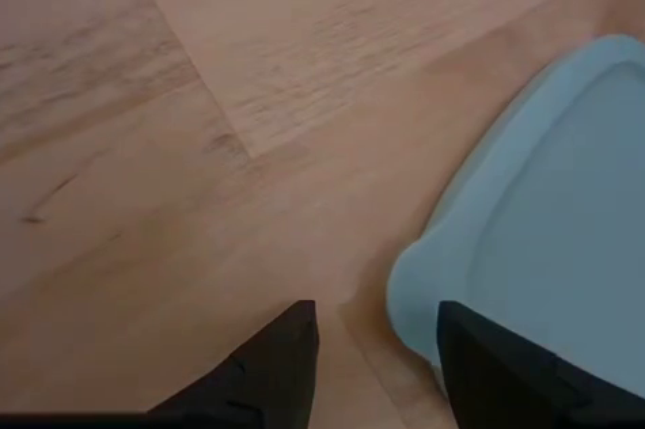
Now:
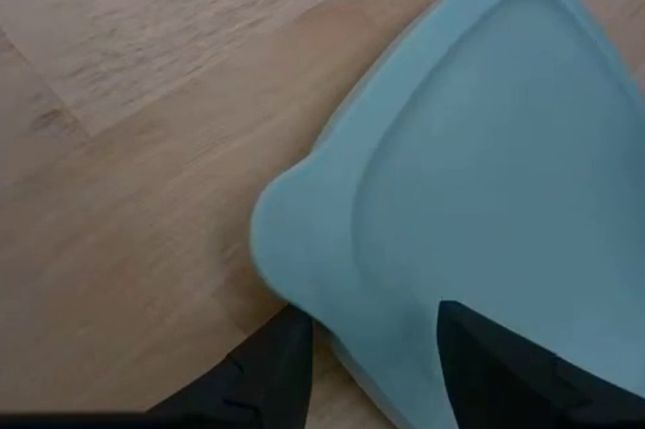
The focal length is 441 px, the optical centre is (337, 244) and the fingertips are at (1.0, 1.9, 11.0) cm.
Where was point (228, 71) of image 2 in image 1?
[367, 109]
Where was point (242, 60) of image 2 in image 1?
[379, 100]
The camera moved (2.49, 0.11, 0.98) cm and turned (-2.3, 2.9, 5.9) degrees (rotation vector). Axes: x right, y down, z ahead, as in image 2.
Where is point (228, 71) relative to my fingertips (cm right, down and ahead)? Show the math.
In image 1: (367, 109)
Lens distortion: small
Corrected for the turn = (367, 109) rotated by (2.3, -2.9, -5.9) degrees = (330, 88)
Shift in x = 330 - 228 = 102 px
Pixels from centre = 330 - 337 = -7 px
Depth = (focal length * move right - pixels from centre * move ahead) / shift = (441 * 2.49 - (-7) * 0.98) / 102 = (1098.09 - (-6.86)) / 102 = 1104.95 / 102 = 10.8 cm
Right of the camera = (x - centre x) * depth / focal length = (228 - 337) * 10.8 / 441 = -2.7 cm
Down from the camera = (y - centre y) * depth / focal length = (71 - 244) * 10.8 / 441 = -4.2 cm
From the fingertips = (right, down, depth) - fingertips = (-2.7, -4.2, 10.8) - (1.0, 1.9, 11.0) = (-3.7, -6.1, -0.2) cm
Between the fingers? no
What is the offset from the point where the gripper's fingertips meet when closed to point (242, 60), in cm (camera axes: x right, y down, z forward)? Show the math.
In image 1: (379, 100)
Lens distortion: small
Corrected for the turn = (379, 100) rotated by (2.3, -2.9, -5.9) degrees = (341, 78)
Shift in x = 341 - 242 = 99 px
Pixels from centre = 341 - 337 = 4 px
Depth = (focal length * move right - pixels from centre * move ahead) / shift = (441 * 2.49 - 4 * 0.98) / 99 = (1098.09 - 3.92) / 99 = 1094.17 / 99 = 11.1 cm
Right of the camera = (x - centre x) * depth / focal length = (242 - 337) * 11.1 / 441 = -2.4 cm
Down from the camera = (y - centre y) * depth / focal length = (60 - 244) * 11.1 / 441 = -4.6 cm
From the fingertips = (right, down, depth) - fingertips = (-2.4, -4.6, 11.1) - (1.0, 1.9, 11.0) = (-3.4, -6.5, 0.1) cm
Between the fingers? no
